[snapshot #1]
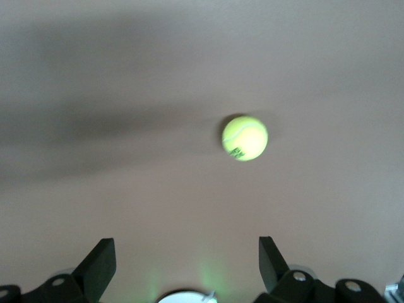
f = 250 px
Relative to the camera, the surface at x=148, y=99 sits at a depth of 0.36 metres.
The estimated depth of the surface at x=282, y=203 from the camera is 0.51 metres.
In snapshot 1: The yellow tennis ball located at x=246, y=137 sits 0.35 metres from the camera.
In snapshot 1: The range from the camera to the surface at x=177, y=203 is 0.47 metres.
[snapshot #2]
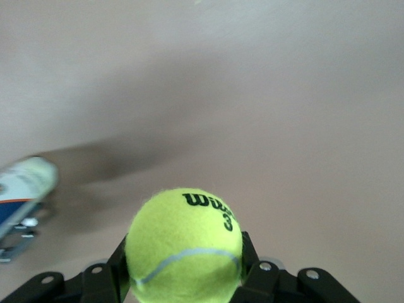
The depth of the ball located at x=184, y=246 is 0.12 metres.
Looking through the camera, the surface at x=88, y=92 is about 0.41 metres away.
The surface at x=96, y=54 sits 0.38 metres from the camera.
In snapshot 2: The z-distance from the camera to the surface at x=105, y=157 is 0.45 metres.
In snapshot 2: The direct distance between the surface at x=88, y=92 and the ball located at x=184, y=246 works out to 0.37 metres.
